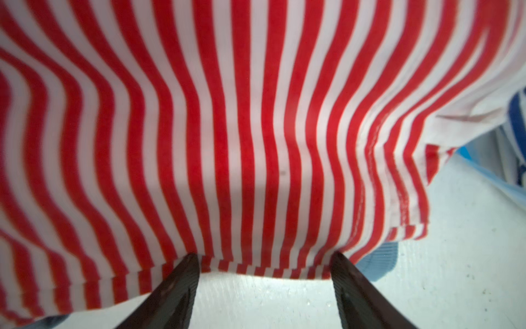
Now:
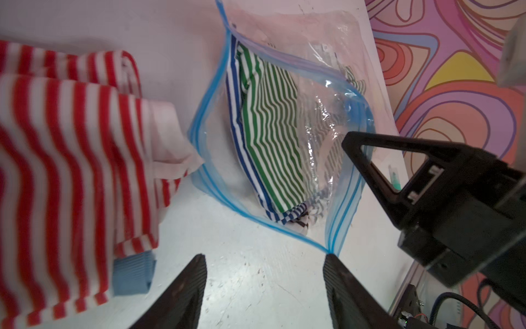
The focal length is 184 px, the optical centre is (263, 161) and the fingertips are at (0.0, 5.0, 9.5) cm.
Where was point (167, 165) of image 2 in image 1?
[456, 123]
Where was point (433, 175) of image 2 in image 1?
out of view
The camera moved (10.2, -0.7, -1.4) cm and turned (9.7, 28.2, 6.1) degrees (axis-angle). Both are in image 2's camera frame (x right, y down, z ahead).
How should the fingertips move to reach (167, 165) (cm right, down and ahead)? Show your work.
In image 1: (456, 123)
Lens distortion: small
With the camera's turn undone = (456, 123) rotated by (-9.7, -28.2, -6.1) degrees = (320, 151)
Shift in x = 320 - 167 = 153 px
Pixels from centre = 320 - 263 = 57 px
Depth = (focal length * move right - pixels from centre * move ahead) / shift = (184 * 10.2 - 57 * (-1.4)) / 153 = (1876.8 - (-79.8)) / 153 = 1956.6 / 153 = 12.8 cm
Right of the camera = (x - centre x) * depth / focal length = (167 - 263) * 12.8 / 184 = -6.7 cm
Down from the camera = (y - centre y) * depth / focal length = (165 - 161) * 12.8 / 184 = 0.3 cm
Offset = (right, down, depth) - fingertips = (-6.7, 0.3, 12.8) - (0.0, 5.0, 9.5) = (-6.7, -4.7, 3.3) cm
Between the fingers? no
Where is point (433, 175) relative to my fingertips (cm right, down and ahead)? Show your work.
In image 1: out of view, so can't triangulate
Depth by eye: about 12.9 cm
Right of the camera = (x - centre x) * depth / focal length = (433 - 263) * 12.9 / 184 = 11.9 cm
Down from the camera = (y - centre y) * depth / focal length = (175 - 161) * 12.9 / 184 = 1.0 cm
Offset = (right, down, depth) - fingertips = (11.9, 1.0, 12.9) - (0.0, 5.0, 9.5) = (11.9, -4.0, 3.4) cm
Between the fingers? no
